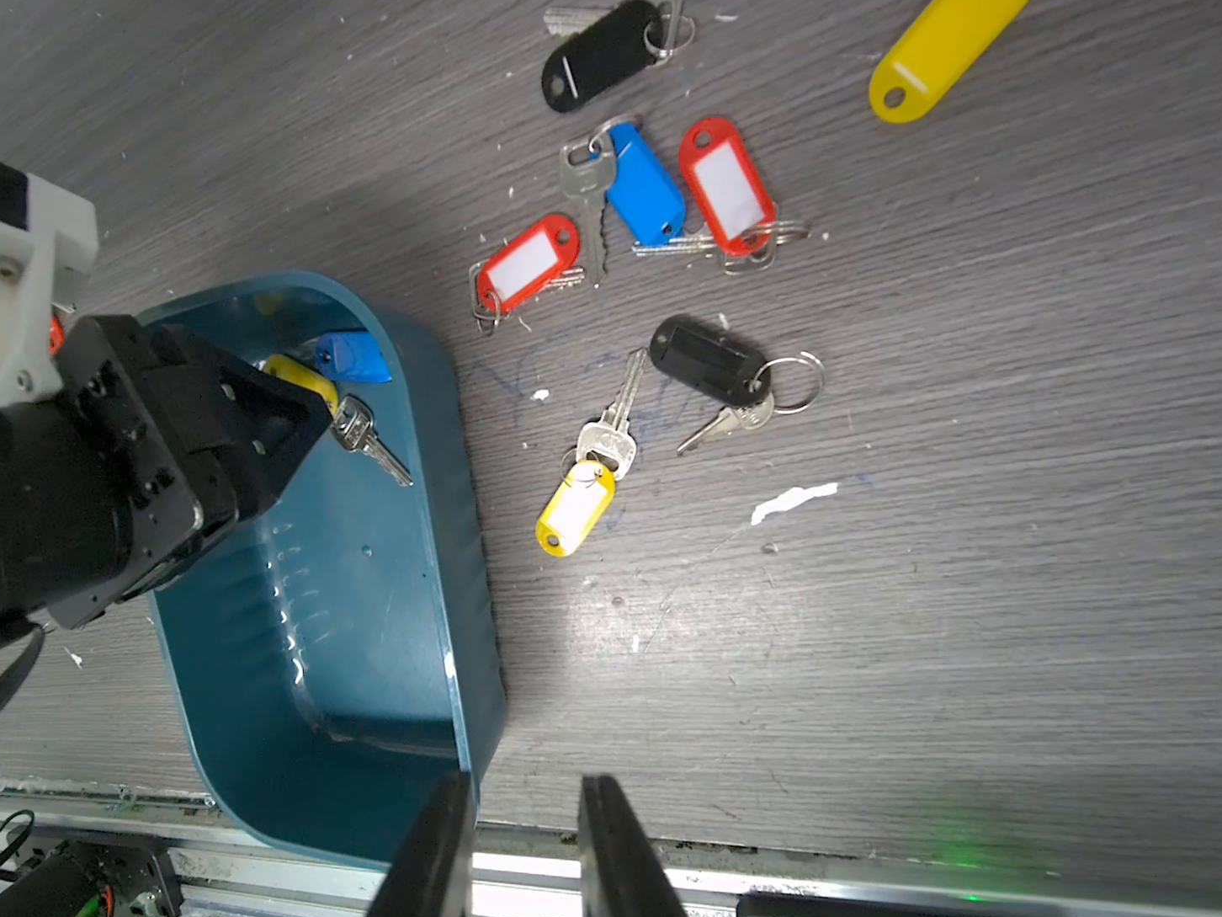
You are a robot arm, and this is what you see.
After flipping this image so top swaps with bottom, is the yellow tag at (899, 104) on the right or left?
right
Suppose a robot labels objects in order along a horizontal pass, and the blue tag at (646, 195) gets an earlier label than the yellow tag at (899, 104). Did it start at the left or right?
left
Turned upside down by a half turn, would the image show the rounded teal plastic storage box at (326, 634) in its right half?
yes
